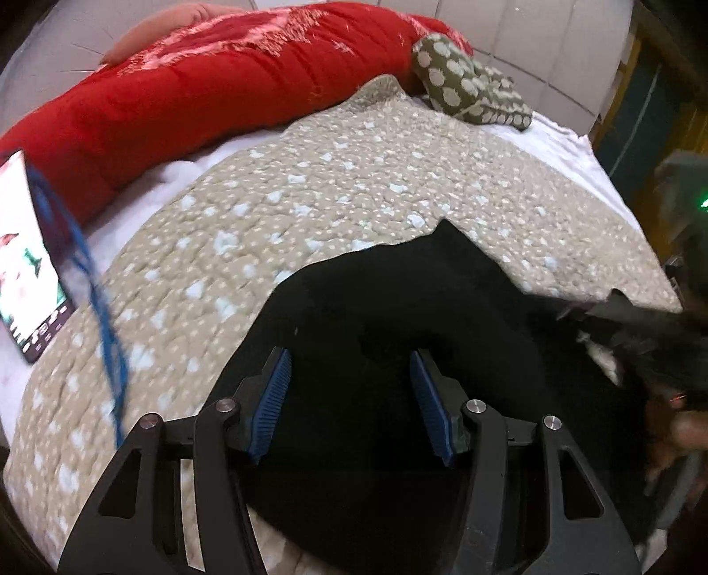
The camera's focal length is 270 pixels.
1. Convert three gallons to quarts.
12 quarts
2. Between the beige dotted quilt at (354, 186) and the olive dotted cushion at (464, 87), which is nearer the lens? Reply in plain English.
In this photo, of the olive dotted cushion at (464, 87) and the beige dotted quilt at (354, 186), the one closer to the camera is the beige dotted quilt.
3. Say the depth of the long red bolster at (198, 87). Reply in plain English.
In this image, the depth of the long red bolster at (198, 87) is roughly 18.0 cm.
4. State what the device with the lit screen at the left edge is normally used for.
It looks like a phone, which is normally used for calls, messages and viewing apps or videos.
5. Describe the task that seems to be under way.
A black piece of clothing or cloth is being handled on a bed, perhaps to fold or straighten it.
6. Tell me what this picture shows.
A gripper's two jaws reach toward a black cloth on a beige patterned bed cover, with a red bolster-like bundle and a green patterned cushion behind and a lit phone screen at the left.
